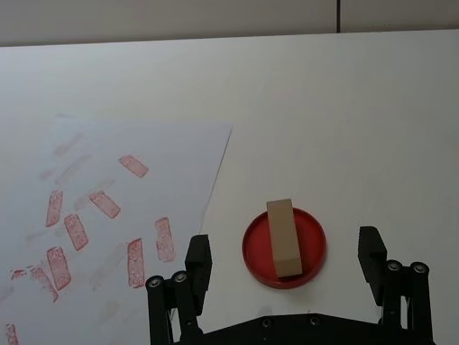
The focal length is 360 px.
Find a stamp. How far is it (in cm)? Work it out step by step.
Pixel: (283, 237)
Opposite edges: (278, 200), (289, 276)
Size in pixels = √((289 − 278)² + (276 − 200)²) = 77 px
Physical size ≈ 5.3 cm
Depth = focal length × physical size ÷ size in pixels = 360 × 5.3 ÷ 77 = 24.8 cm
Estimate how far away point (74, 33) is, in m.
0.519
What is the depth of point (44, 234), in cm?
30.8
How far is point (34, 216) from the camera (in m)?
0.323
